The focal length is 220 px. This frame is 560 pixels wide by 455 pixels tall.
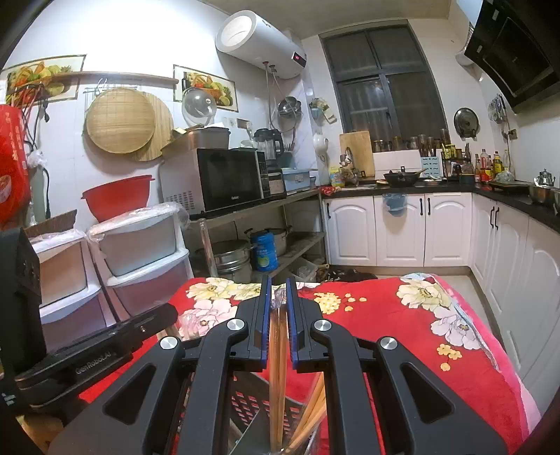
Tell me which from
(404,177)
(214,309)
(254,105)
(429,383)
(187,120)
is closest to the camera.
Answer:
(429,383)

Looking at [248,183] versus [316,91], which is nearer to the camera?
[248,183]

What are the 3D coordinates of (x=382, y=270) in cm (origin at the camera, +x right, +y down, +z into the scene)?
(87.2, 33.4, 162.6)

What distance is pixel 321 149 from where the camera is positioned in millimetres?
1963

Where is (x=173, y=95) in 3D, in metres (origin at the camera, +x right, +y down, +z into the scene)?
(-0.619, -0.795, 0.971)

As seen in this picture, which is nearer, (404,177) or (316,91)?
(404,177)

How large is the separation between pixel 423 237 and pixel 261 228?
1.273 m

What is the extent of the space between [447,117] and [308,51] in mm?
1697

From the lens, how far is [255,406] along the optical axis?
166 mm

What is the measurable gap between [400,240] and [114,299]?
176.9 cm

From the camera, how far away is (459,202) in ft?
3.758

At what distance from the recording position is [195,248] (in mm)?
964

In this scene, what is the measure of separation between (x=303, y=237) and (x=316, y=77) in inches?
70.39

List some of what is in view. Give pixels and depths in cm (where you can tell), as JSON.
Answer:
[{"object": "red floral cloth", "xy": [403, 333], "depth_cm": 32.2}, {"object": "clear cup", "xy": [308, 420]}]

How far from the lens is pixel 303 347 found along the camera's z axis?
68 mm

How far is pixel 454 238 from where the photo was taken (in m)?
1.229

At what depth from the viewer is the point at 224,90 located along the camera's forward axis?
4.309ft

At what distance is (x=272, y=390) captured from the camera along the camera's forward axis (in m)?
0.094
